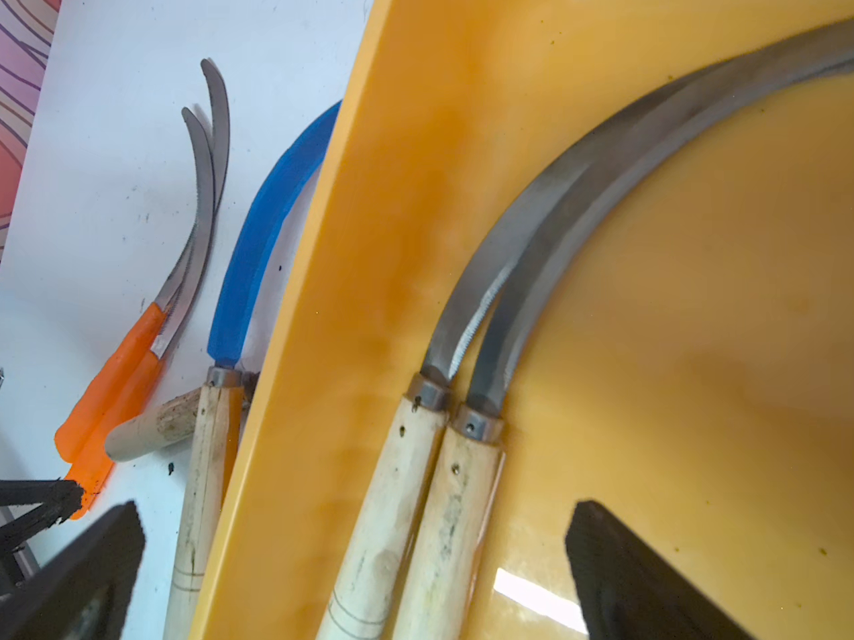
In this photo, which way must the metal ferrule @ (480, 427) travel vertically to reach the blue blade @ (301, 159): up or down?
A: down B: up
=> B
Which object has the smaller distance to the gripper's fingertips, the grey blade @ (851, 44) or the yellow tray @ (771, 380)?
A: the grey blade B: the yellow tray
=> B
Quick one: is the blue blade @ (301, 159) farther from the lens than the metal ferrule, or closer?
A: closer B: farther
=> B
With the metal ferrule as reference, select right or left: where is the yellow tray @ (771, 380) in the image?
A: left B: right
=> B
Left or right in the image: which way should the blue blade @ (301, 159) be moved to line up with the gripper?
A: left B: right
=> B
